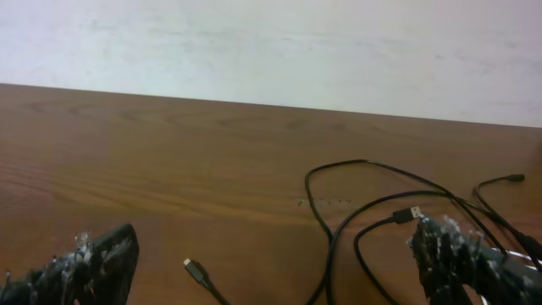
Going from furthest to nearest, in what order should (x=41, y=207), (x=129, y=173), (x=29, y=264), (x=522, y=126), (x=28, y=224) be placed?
1. (x=522, y=126)
2. (x=129, y=173)
3. (x=41, y=207)
4. (x=28, y=224)
5. (x=29, y=264)

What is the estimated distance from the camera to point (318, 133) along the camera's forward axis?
20.37 inches

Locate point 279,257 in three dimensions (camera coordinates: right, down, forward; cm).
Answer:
(1.2, 11.1, 28.4)

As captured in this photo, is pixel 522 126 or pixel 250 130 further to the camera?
pixel 522 126

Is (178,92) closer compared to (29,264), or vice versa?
(29,264)

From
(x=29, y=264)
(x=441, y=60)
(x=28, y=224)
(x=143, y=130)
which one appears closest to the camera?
(x=29, y=264)

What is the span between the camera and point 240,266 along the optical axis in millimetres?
274

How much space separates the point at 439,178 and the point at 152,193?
416 mm

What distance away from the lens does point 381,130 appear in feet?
1.77

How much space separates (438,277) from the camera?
0.08 meters

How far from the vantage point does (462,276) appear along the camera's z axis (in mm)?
71

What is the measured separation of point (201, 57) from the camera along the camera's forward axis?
565 millimetres

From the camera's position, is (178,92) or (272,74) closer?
(272,74)

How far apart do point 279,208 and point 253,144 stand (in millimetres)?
156

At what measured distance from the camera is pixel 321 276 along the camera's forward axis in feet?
0.88

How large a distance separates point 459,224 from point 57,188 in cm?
51.2

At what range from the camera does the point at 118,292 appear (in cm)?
8.4

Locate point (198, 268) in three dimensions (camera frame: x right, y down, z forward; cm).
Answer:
(-6.8, 11.4, 26.5)

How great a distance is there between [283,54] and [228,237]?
38.5cm

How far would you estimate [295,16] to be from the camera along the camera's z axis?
1.675 ft

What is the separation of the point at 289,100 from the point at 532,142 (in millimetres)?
481

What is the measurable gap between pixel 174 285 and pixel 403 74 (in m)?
0.54

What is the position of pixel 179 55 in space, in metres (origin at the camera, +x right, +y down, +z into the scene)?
(-0.183, -0.198, 0.568)
